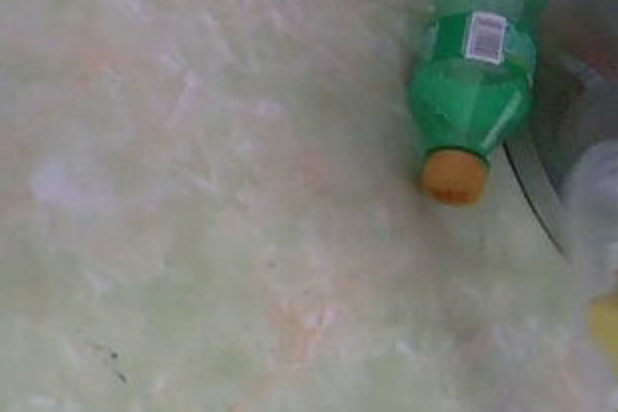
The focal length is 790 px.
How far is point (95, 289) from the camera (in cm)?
26.3
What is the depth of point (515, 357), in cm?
40.8
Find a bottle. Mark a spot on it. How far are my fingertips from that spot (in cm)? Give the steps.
Where the fingertips would meet: pixel (213, 391), depth ≈ 9.5 cm
Bottle: pixel (473, 81), depth ≈ 38.9 cm
Ahead = object depth − fingertip depth = 38.9 − 9.5 = 29.4 cm
Right of the fingertips ≈ 13.2 cm
Down from the fingertips ≈ -6.2 cm
Distance = √(ahead² + right² + down²) = √(29.4² + 13.2² + (-6.2)²) = 32.8 cm
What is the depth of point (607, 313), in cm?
26.4
